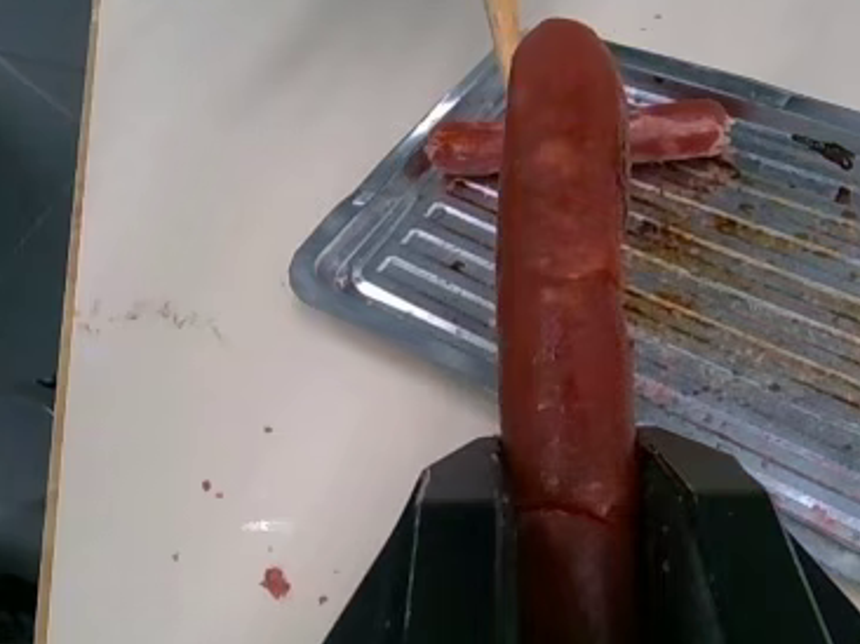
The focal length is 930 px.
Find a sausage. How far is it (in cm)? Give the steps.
Location: (565, 339)
Edges: (501, 427), (632, 420)
Size in pixels = √((632 - 501)² + (427 - 420)²) = 131 px
Actual size ≈ 1.3 cm
Distance from the camera = focal length · actual size / size in pixels = 930 · 1.3 / 131 = 9.2 cm
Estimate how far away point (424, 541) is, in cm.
7.3
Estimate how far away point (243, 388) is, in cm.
27.6
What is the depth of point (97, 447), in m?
0.265
